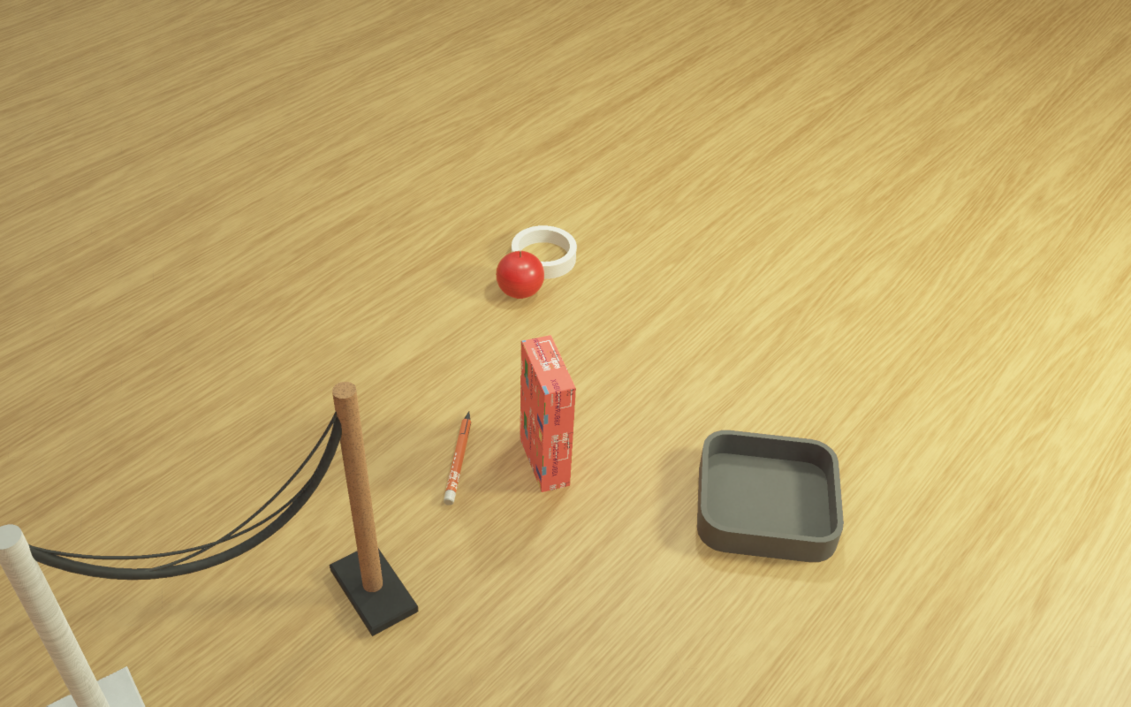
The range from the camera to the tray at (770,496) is 4.3 feet.
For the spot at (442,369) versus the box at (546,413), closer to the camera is the box at (546,413).
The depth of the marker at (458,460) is 4.4 feet.
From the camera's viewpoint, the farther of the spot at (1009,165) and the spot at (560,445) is the spot at (1009,165).
